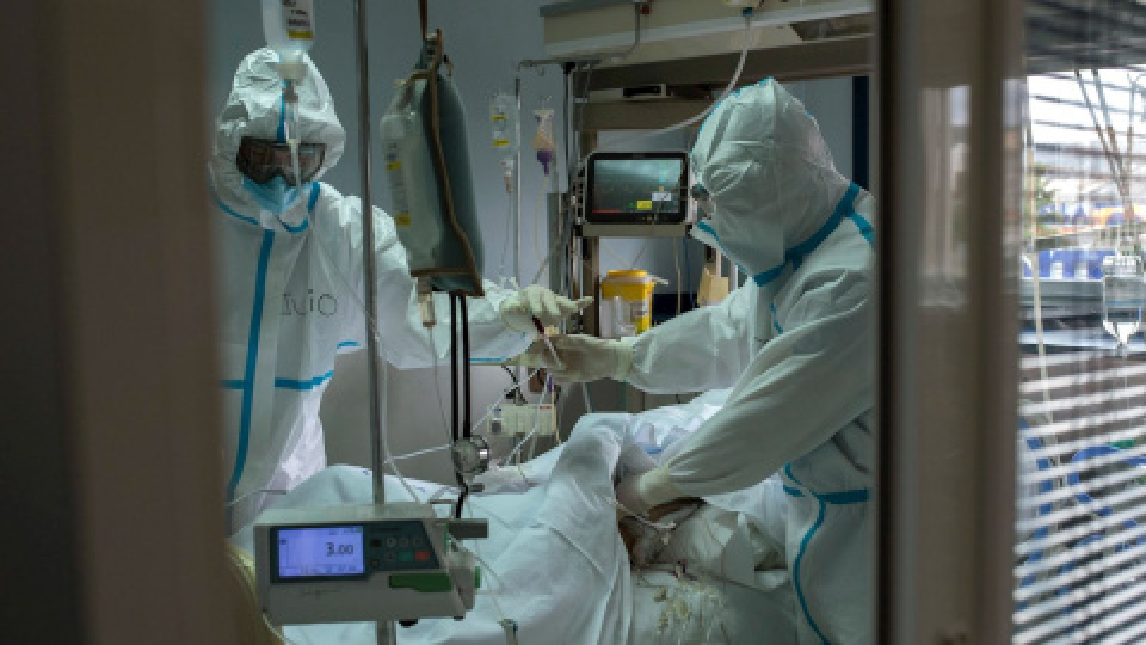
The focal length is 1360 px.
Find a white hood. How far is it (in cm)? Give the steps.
Location: (765, 177)
Endpoints: (760, 84), (769, 283)
Apparent span = sqrt((769 - 760)**2 + (283 - 84)**2) = 199 px
Actual span ~ 38.9 cm
Depth = focal length * actual span / apparent span = 1360 * 38.9 / 199 = 265.8 cm
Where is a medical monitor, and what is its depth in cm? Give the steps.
Location: (636, 187)
Endpoints: (586, 192), (686, 185)
Apparent span = sqrt((686 - 586)**2 + (192 - 185)**2) = 100 px
Actual span ~ 24.6 cm
Depth = focal length * actual span / apparent span = 1360 * 24.6 / 100 = 334.6 cm
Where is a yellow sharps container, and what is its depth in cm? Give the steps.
Location: (626, 302)
Endpoints: (619, 335), (633, 271)
Apparent span = sqrt((633 - 619)**2 + (335 - 271)**2) = 66 px
Actual span ~ 17.0 cm
Depth = focal length * actual span / apparent span = 1360 * 17.0 / 66 = 350.3 cm
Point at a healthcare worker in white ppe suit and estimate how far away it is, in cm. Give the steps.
Location: (313, 285)
Endpoints: (270, 51), (323, 467)
Apparent span = sqrt((323 - 270)**2 + (467 - 51)**2) = 419 px
Actual span ~ 91.4 cm
Depth = focal length * actual span / apparent span = 1360 * 91.4 / 419 = 296.7 cm
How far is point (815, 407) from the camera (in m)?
2.555
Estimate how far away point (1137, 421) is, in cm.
191.3
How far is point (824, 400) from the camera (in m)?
2.552
